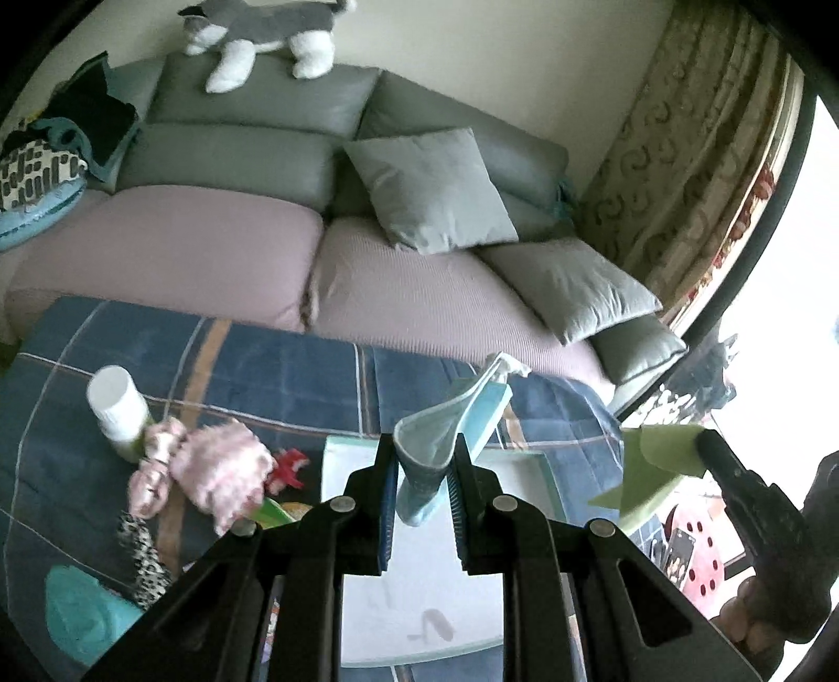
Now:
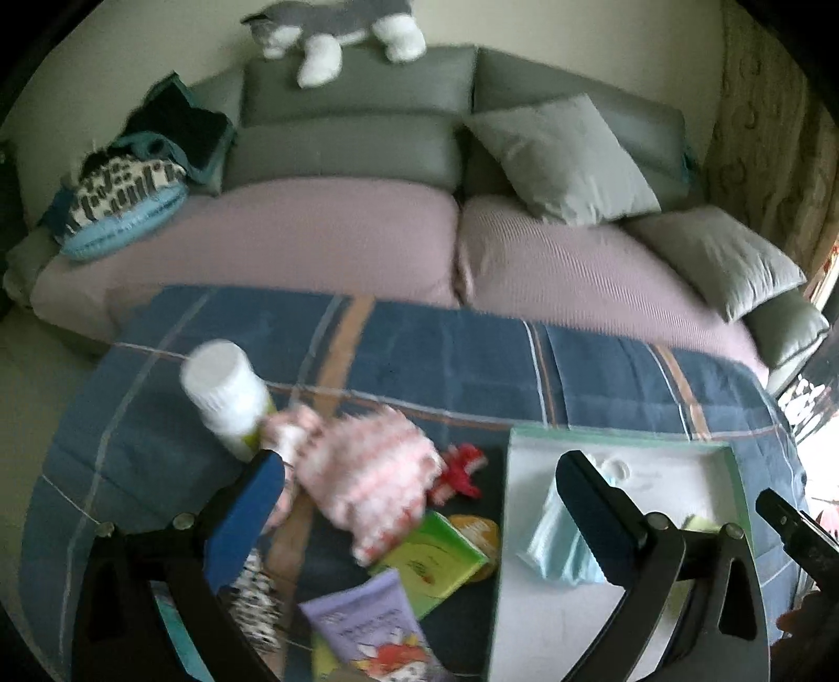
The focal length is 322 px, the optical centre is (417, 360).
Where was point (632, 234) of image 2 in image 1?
[485, 262]
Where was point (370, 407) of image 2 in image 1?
[223, 418]
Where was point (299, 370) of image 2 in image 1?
[170, 386]
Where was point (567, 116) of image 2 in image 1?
[443, 149]
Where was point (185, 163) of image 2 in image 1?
[89, 158]
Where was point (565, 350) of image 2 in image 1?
[387, 372]
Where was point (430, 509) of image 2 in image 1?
[266, 497]
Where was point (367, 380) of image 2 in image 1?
[221, 396]
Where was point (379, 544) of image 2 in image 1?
[231, 522]
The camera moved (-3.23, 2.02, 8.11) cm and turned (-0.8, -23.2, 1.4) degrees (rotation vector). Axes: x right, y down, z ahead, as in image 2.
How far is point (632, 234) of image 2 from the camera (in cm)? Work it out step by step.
Match in image 1: (485, 262)
Lens distortion: too large to triangulate
Depth by eye ≈ 63.4 cm
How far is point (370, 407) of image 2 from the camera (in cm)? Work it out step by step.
Match in image 1: (223, 418)
Lens distortion: too large to triangulate
Depth by eye ≈ 27.3 cm
